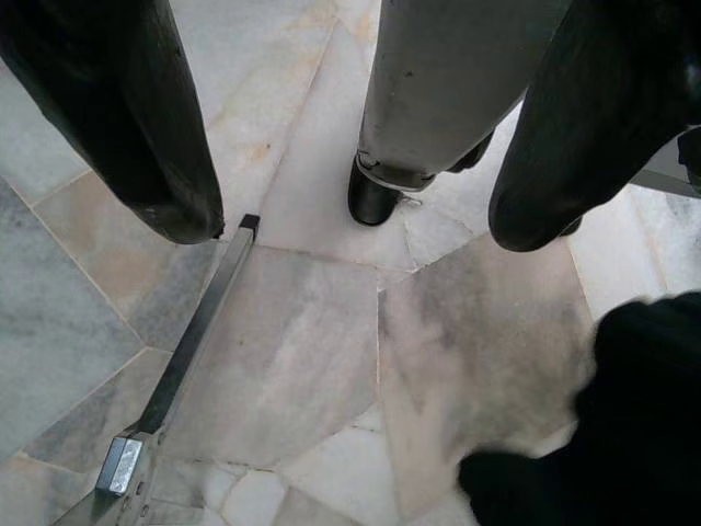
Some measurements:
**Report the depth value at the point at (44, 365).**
61 centimeters or so.

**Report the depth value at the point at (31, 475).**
60 centimeters or so.

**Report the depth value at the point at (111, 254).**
61 centimeters or so.

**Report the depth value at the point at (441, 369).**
64 centimeters or so.

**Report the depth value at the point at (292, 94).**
62 centimeters or so.

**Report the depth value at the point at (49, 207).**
61 centimeters or so.

